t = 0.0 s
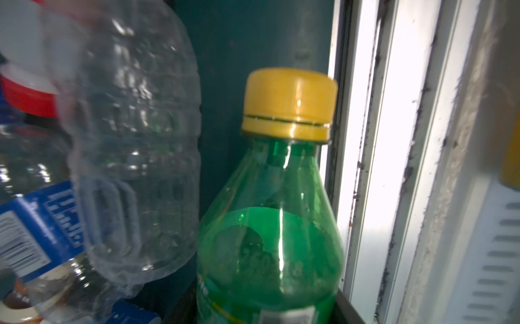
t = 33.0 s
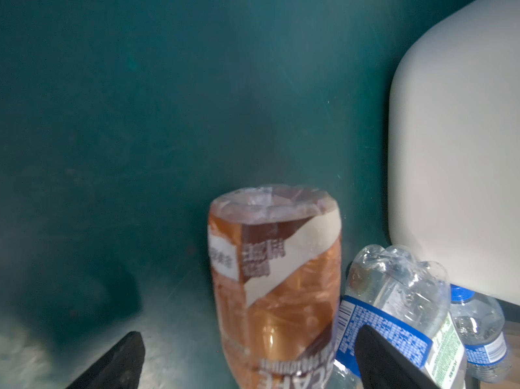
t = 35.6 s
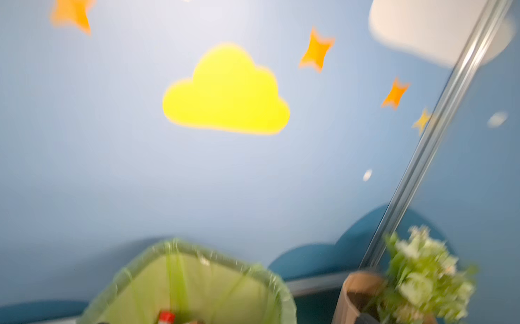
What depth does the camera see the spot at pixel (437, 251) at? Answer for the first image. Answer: roughly 12.8 cm
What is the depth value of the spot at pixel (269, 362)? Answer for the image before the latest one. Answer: roughly 8.4 cm
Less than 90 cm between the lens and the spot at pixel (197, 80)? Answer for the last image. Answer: yes
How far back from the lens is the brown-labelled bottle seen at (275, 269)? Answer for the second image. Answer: roughly 7.9 cm
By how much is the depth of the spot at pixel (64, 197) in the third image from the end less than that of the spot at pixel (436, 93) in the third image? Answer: 53.5 cm
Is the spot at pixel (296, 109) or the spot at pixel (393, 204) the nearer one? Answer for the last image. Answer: the spot at pixel (296, 109)
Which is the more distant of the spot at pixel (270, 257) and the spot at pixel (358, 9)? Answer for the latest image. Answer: the spot at pixel (270, 257)
